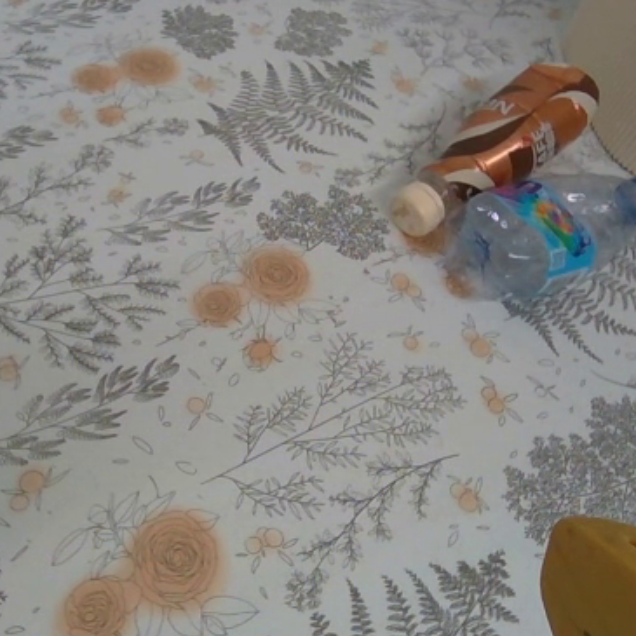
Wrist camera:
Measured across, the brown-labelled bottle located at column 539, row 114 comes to 5 centimeters.
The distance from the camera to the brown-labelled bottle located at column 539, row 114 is 44 centimeters.
